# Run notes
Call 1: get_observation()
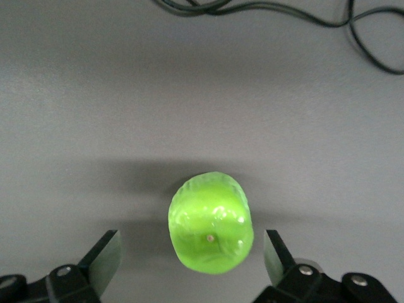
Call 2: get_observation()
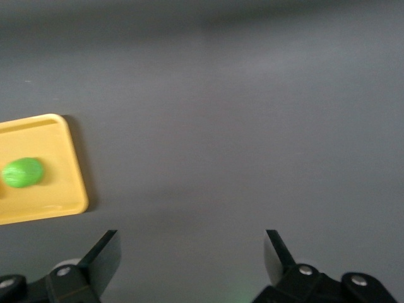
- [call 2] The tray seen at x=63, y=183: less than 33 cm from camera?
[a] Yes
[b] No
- b
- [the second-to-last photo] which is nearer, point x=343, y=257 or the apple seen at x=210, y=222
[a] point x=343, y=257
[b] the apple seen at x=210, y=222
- b
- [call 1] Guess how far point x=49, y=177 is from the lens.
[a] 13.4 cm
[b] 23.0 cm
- b
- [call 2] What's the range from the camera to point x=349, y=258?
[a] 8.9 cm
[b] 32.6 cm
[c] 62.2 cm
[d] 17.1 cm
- c
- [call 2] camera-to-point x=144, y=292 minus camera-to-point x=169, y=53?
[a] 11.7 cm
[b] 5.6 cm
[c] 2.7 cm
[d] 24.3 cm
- a
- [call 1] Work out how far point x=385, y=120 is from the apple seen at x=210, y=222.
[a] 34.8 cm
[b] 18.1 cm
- b
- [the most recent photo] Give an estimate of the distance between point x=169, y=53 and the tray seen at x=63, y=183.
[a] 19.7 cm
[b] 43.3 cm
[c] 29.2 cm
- b
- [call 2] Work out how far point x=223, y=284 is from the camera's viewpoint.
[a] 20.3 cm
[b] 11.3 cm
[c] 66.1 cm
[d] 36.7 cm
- c
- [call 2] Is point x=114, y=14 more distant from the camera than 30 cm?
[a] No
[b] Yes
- b
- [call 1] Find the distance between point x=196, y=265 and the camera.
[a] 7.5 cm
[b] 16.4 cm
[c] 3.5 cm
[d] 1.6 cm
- b
